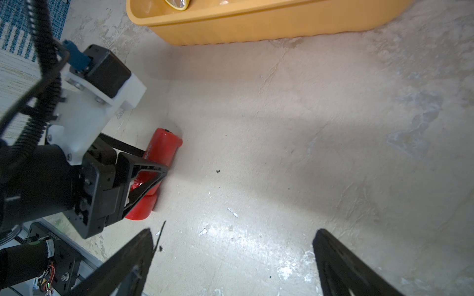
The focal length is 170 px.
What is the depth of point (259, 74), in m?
0.224
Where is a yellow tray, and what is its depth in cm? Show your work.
Location: (213, 22)
Edges: (133, 22), (386, 22)
Size in pixels = 386 - 133 = 253 px
True size ≈ 29.7 cm
Depth = focal length × true size / size in pixels = 170 × 29.7 / 253 = 20.0 cm
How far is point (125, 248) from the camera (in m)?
0.078
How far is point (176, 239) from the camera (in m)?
0.238
